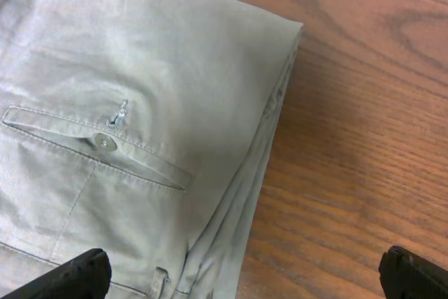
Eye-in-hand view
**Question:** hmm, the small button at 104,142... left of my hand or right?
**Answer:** left

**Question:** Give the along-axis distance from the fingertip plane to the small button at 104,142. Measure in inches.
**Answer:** 4.3

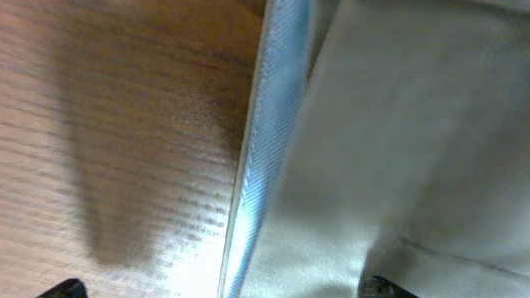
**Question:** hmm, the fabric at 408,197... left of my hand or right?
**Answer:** right

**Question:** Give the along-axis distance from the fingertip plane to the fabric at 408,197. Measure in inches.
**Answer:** 0.4

